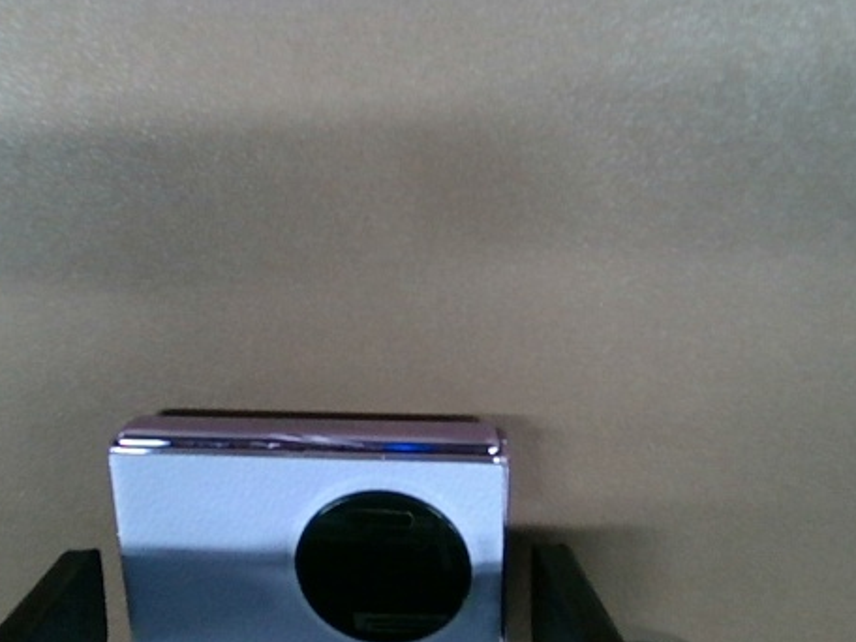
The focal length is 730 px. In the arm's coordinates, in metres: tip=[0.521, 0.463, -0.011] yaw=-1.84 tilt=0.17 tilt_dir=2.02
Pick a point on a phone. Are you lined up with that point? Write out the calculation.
Phone: pixel (314, 554)
Going straight down, the gripper lands at: (318, 560)
Gap right in the image ≈ 0.005 m
Gap up in the image ≈ 0.019 m
Image right, in the arm's axes = (cos(yaw), sin(yaw)) = (cos(-1.84), sin(-1.84)) = (-0.266, -0.964)
Image up, in the arm's axes = (-sin(yaw), cos(yaw)) = (0.964, -0.266)
Move = gap right * image right + gap up * image up = 0.005 * (-0.266, -0.964) + 0.019 * (0.964, -0.266) = (0.017, -0.010) m
Target = tip + move = (0.521, 0.463) + (0.017, -0.010) = (0.538, 0.453) m
Distance to move = sqrt(0.017^2 + (-0.010)^2) = 0.01972 m
Lined up (within 0.02 m)? 0.01972 < 0.02, so yes
